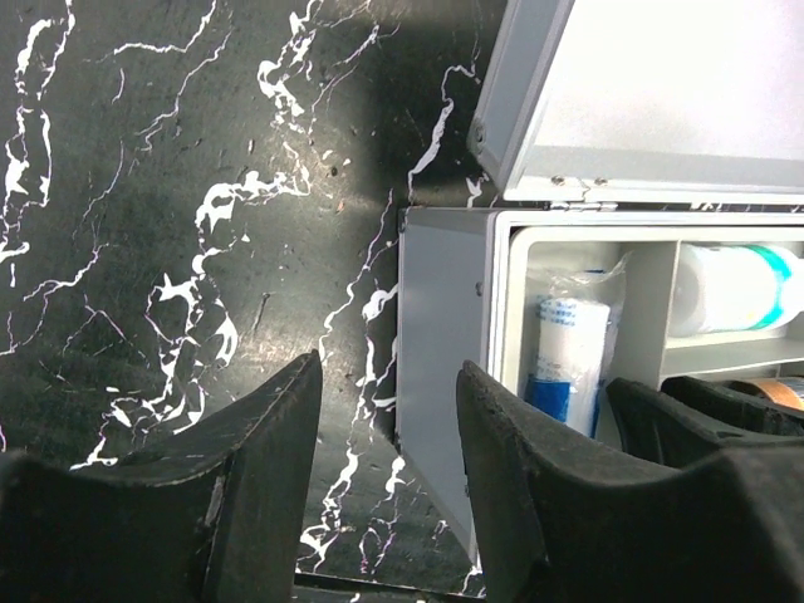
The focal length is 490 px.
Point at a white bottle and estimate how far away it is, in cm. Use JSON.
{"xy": [741, 288], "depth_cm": 22.4}
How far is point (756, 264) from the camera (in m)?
0.230
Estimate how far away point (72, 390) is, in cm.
25.8
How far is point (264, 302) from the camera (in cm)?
28.0
